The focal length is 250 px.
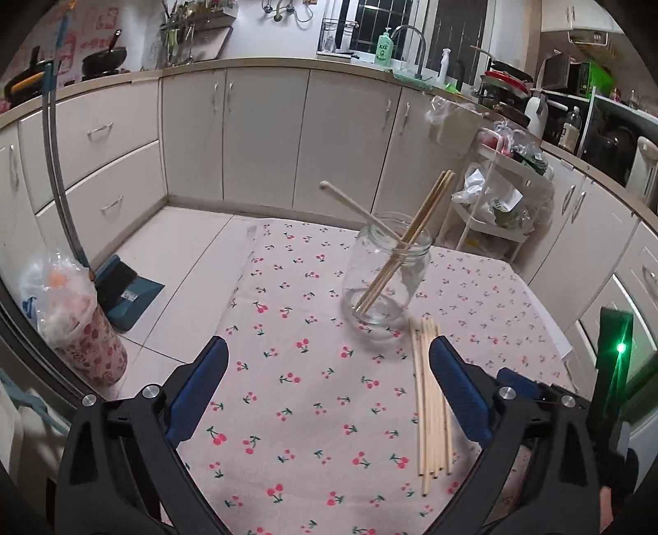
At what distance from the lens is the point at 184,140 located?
0.99 metres

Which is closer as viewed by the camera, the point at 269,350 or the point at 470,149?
the point at 269,350

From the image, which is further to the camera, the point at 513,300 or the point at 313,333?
the point at 513,300

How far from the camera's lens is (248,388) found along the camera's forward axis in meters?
0.20

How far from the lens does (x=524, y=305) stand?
358mm

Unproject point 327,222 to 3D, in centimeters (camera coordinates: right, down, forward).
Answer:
(0.1, -22.7, 124.1)

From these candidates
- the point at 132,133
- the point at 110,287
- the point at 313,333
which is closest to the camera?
the point at 313,333

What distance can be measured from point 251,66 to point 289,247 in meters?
0.93

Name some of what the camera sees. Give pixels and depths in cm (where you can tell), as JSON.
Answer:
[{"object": "cherry-print tablecloth", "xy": [309, 329], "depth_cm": 27.1}, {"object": "clear glass jar", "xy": [387, 276]}, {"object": "white trolley", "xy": [494, 206], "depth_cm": 78.8}, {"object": "blue dustpan", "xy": [128, 292], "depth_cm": 66.9}, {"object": "bag-lined bin", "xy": [78, 321]}]

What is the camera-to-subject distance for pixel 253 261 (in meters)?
0.34

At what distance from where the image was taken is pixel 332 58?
1.12 m

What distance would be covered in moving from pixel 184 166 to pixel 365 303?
1251mm

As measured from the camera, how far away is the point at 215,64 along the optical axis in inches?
29.52

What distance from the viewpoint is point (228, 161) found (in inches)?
41.96

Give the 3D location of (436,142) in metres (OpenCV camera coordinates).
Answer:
(0.453, -0.519, 0.885)

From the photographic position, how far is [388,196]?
1106 millimetres

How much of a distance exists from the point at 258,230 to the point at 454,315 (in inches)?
13.16

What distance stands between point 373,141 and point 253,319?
940 mm
